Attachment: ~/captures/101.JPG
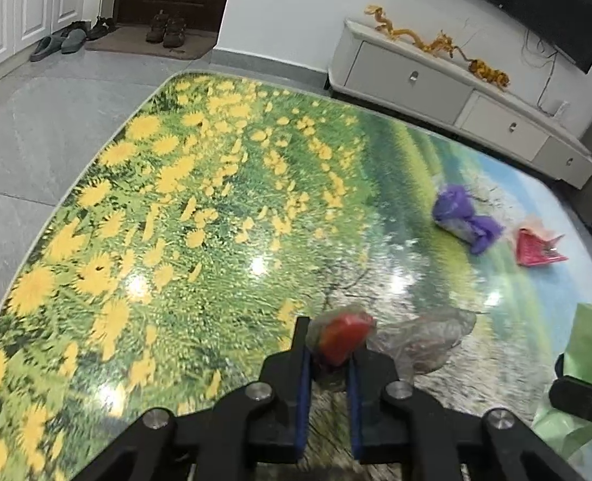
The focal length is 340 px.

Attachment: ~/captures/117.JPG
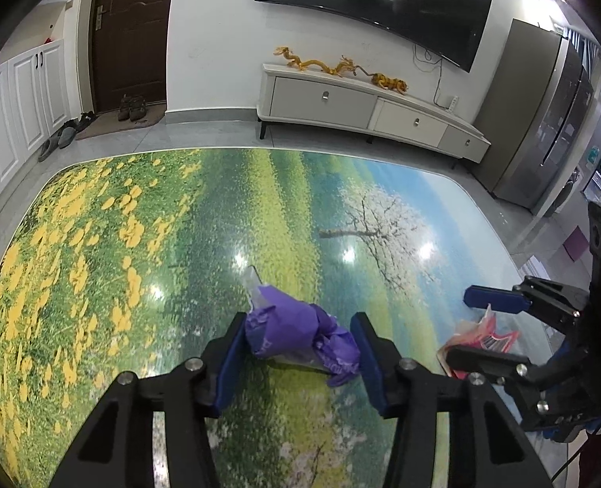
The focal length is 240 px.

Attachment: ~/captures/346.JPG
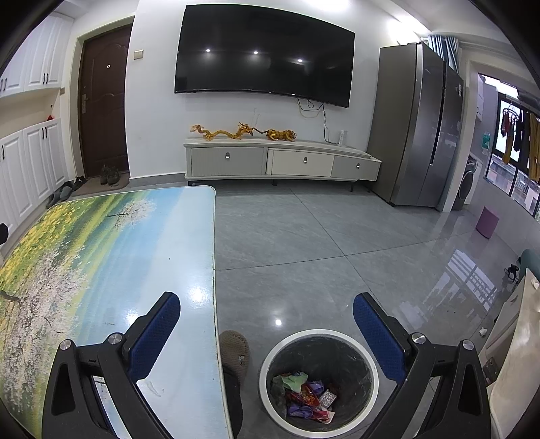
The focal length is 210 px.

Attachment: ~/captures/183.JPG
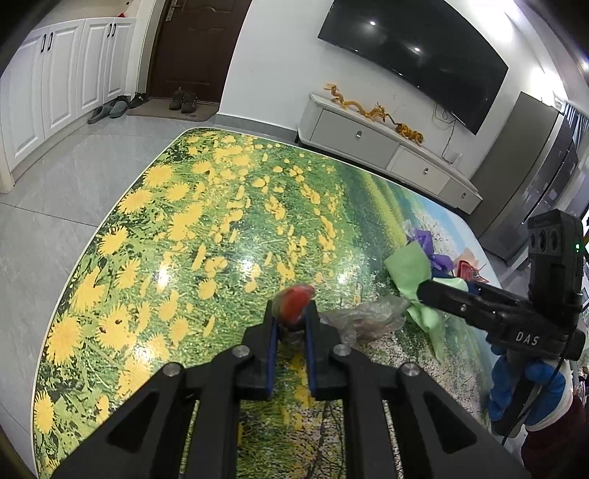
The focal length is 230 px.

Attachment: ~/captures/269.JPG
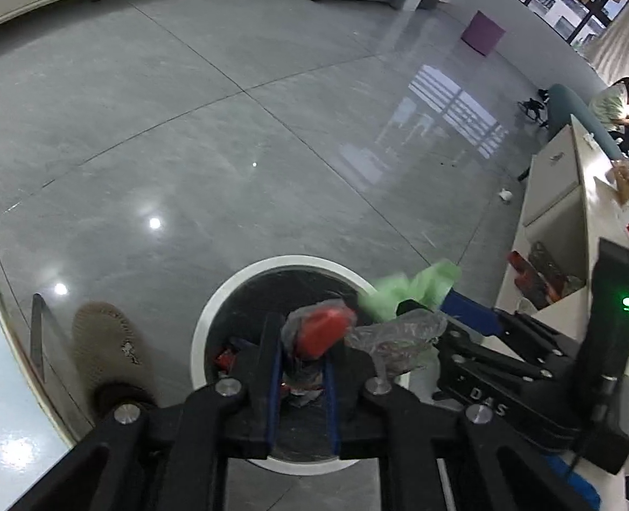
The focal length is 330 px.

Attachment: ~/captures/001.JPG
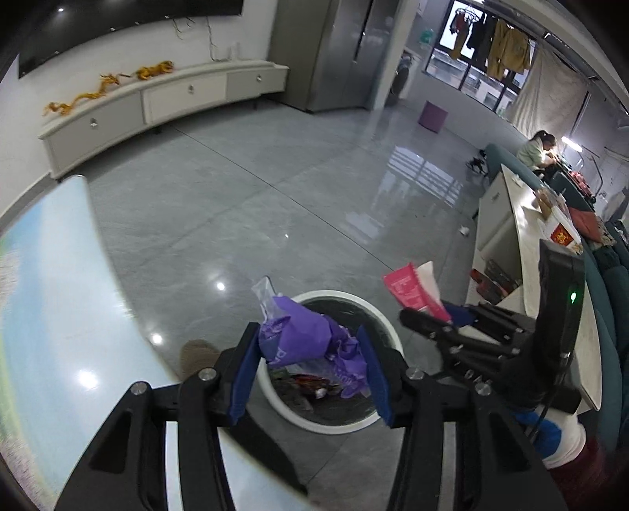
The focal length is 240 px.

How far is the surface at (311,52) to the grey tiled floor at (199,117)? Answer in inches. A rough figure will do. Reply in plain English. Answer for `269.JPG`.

Just about 25 inches.

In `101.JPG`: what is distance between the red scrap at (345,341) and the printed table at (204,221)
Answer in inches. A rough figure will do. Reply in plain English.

That's roughly 6 inches.

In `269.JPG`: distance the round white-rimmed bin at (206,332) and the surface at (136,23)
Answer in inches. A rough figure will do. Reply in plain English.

Around 50 inches, point to point.

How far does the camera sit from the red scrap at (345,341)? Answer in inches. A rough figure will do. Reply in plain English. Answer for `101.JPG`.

It's 4 inches away.

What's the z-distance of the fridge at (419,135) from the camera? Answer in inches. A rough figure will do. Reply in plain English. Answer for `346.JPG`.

Approximately 53 inches.

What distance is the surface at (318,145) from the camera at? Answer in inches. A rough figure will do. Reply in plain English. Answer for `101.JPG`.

About 12 inches from the camera.

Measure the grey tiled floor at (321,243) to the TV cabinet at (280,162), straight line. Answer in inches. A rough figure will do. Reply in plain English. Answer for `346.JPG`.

I'd say 31 inches.

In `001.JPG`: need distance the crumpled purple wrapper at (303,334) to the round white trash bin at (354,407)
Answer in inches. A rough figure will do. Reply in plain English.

Just about 15 inches.

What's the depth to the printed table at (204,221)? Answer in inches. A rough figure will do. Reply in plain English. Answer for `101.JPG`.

Somewhere near 8 inches.

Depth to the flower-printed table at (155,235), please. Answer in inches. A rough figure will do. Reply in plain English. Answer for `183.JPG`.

Maybe 6 inches.

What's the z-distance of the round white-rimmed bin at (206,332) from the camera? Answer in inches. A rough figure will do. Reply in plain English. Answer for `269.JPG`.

I'd say 12 inches.

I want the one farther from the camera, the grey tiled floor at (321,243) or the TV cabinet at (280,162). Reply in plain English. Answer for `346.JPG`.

the TV cabinet

